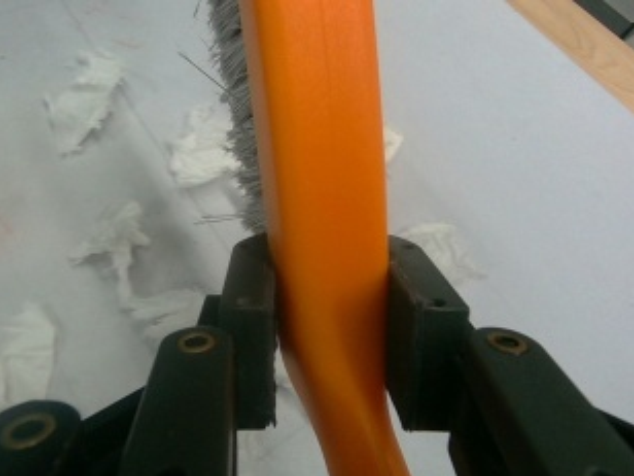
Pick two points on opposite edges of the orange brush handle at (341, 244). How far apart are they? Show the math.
True size ≈ 2.2 cm
Endpoints: (272, 251), (385, 241)
Apparent size = √((385 - 272)² + (251 - 241)²) = 113 px
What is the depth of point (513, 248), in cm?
24.7
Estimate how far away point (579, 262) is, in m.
0.249
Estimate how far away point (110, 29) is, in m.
0.282
